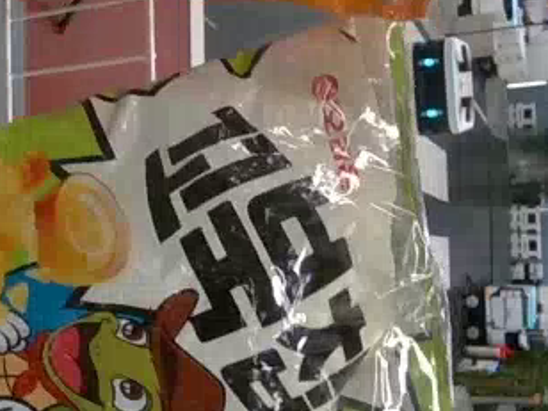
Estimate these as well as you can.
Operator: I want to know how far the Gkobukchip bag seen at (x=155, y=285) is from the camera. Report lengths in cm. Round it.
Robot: about 23 centimeters
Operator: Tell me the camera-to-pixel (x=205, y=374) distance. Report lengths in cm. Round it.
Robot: about 23 centimeters
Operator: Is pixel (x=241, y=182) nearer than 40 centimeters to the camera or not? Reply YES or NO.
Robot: YES
